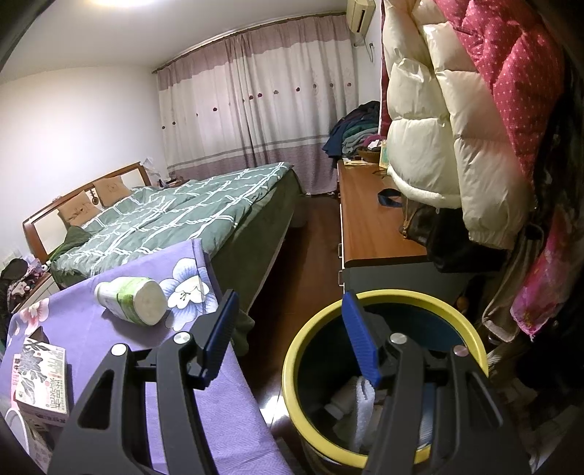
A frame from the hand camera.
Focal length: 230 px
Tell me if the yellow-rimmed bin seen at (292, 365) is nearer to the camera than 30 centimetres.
yes

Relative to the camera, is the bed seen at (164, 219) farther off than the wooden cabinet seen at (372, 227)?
yes

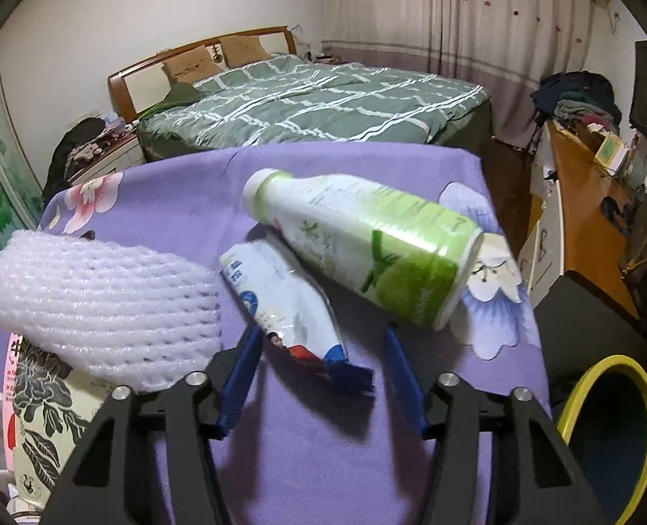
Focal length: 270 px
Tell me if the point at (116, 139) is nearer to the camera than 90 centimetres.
no

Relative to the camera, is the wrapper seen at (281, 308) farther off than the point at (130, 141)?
no

